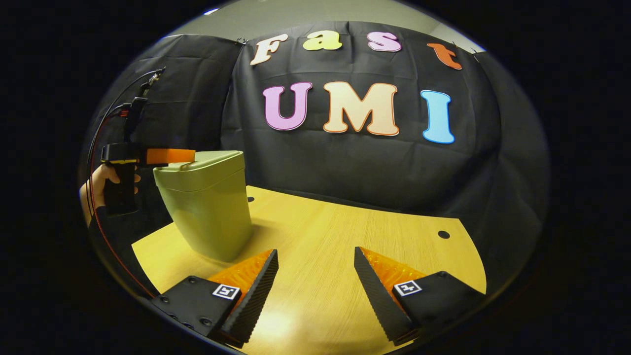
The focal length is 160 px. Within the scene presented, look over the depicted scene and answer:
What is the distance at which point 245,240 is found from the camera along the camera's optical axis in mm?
453

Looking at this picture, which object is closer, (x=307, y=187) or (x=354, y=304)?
(x=354, y=304)

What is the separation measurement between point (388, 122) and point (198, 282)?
0.814 meters

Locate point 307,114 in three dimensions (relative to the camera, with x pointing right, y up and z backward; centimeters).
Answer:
(-1.9, 45.6, -74.4)

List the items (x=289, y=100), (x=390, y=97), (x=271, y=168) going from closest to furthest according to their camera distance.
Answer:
(x=390, y=97) → (x=289, y=100) → (x=271, y=168)

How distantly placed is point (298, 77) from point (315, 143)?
1.472 feet

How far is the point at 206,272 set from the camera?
309 mm

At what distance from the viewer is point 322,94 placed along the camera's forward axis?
67.4 centimetres

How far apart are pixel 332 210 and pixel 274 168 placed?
0.476m

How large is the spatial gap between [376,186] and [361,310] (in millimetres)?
650

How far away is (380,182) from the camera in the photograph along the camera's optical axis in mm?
744

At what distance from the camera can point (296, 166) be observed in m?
0.884

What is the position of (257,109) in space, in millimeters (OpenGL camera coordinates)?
(-329, 580, -828)

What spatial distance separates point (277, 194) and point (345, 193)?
13.84 inches

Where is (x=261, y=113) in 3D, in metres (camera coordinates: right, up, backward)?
(-0.299, 0.542, -0.830)

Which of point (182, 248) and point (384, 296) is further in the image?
point (182, 248)

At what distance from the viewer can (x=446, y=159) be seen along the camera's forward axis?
1.834ft

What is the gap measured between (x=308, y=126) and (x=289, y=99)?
219 millimetres

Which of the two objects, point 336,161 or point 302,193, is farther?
point 302,193

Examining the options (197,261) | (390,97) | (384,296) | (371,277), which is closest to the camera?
(384,296)

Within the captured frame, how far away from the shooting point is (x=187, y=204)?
0.263m

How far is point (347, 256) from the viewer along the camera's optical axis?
404 mm

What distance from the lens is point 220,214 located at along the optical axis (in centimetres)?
32.3
